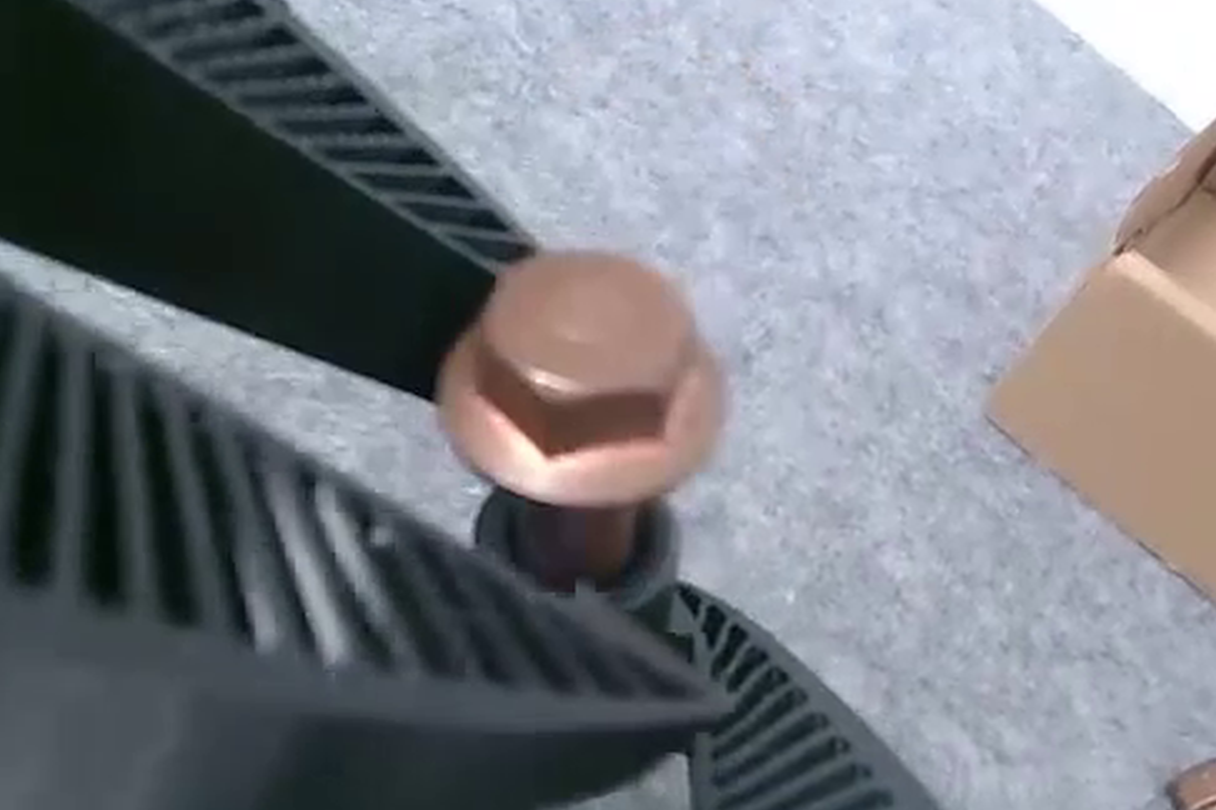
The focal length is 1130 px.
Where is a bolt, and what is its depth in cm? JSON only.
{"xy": [579, 393], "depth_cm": 7.5}
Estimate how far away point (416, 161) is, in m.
0.097
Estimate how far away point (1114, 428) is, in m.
0.306
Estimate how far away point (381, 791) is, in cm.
7.1
